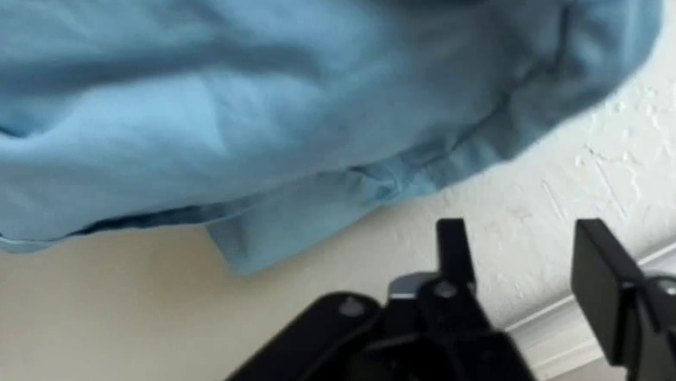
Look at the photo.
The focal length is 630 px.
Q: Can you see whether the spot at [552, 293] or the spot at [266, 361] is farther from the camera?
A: The spot at [552, 293] is the more distant one.
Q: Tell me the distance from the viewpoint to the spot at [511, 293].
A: I'd estimate 0.279 m.
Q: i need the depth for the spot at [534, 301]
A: About 0.270 m from the camera.
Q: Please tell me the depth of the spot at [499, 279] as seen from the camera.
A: Roughly 0.285 m from the viewpoint.
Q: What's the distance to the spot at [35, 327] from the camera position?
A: It's roughly 0.736 m from the lens.
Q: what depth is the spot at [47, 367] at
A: About 0.704 m from the camera.
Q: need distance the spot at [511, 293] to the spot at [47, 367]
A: The distance is about 0.586 m.
